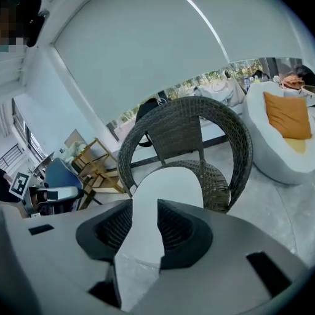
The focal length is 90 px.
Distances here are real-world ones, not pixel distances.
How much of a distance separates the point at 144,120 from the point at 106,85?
0.888 m

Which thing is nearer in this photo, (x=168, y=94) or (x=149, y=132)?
(x=149, y=132)

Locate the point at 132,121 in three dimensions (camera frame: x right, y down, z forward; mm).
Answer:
(-280, -434, 1031)

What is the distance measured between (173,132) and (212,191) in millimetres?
313

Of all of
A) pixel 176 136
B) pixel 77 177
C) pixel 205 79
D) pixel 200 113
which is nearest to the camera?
pixel 200 113

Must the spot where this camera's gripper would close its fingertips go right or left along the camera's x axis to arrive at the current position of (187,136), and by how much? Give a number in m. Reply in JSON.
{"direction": "right", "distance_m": 0.167}

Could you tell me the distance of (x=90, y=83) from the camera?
797mm

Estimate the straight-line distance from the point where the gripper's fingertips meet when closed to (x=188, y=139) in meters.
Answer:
0.403

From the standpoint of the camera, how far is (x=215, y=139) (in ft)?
3.080

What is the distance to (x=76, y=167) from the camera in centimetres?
110.8

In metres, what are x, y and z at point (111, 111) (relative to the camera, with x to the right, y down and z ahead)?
(-0.585, -0.603, 1.032)

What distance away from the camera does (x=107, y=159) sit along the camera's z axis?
1.304 m

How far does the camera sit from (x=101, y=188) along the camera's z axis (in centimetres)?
105.3

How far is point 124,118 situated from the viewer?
1.194 m

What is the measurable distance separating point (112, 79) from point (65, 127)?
1.050 m

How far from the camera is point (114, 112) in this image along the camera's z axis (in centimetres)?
103.9

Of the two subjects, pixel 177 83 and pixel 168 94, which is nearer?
pixel 177 83

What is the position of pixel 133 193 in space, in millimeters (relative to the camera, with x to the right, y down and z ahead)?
(-115, 181, 439)

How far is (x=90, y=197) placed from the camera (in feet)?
3.688

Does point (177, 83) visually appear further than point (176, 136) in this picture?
Yes

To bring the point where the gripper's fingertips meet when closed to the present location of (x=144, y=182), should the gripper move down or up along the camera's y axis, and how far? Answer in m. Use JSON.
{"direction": "down", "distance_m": 0.075}

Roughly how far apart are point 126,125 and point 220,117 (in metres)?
0.950

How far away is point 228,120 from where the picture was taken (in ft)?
0.821

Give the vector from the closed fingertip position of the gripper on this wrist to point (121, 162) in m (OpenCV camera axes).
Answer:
(-0.170, -0.024, 0.357)

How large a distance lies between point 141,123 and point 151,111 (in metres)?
0.086

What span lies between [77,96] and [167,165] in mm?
1373

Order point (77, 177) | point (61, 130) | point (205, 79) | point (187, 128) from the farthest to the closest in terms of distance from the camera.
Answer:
point (61, 130), point (205, 79), point (77, 177), point (187, 128)
